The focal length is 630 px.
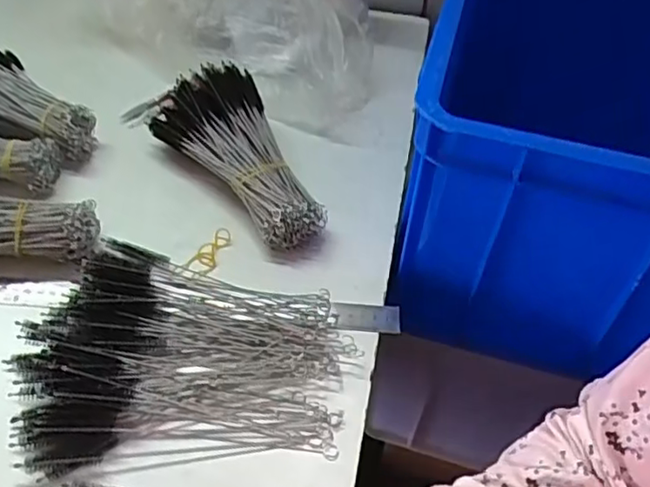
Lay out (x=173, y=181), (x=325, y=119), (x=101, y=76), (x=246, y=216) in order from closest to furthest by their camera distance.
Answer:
(x=246, y=216)
(x=173, y=181)
(x=325, y=119)
(x=101, y=76)

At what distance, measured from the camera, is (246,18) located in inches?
27.51

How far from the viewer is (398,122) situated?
692 millimetres

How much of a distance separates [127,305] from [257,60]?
34.3 centimetres

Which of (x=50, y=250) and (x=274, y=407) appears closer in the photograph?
(x=274, y=407)

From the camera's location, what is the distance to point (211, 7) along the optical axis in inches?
27.40

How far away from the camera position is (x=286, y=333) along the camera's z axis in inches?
18.92

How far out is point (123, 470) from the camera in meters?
0.412

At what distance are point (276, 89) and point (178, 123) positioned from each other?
127 millimetres

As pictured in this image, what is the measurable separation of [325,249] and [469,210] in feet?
0.469

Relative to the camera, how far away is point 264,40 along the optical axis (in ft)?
2.296

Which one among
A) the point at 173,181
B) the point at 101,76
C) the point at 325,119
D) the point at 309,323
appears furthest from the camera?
the point at 101,76

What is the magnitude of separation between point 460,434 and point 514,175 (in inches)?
15.47

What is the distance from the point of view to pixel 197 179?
61.2 centimetres

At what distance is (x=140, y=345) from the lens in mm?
460

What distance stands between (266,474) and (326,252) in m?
0.208

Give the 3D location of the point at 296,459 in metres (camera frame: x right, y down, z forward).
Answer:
(-0.020, 0.148, 0.428)

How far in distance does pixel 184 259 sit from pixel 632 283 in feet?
1.195

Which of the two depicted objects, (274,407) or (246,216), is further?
(246,216)

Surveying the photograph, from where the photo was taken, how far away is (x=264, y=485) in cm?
41.5

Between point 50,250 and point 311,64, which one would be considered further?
point 311,64

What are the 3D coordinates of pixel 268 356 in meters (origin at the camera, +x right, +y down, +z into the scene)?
(-0.042, 0.085, 0.467)

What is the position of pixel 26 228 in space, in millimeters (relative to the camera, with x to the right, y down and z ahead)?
(-240, -12, 504)
